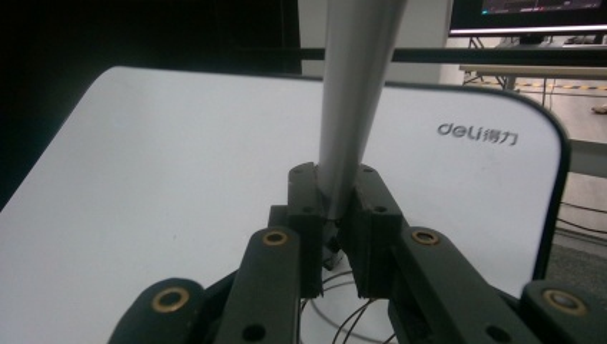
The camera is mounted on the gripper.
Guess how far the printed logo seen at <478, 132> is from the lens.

Approx. 13.1 centimetres

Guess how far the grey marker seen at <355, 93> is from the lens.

Approx. 6.1 centimetres

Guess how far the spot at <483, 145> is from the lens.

Approx. 12.8 centimetres

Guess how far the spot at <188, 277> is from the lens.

Approx. 16.4 centimetres

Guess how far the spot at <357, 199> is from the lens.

Approx. 8.5 centimetres

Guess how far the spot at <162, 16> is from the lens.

Approx. 95.8 centimetres

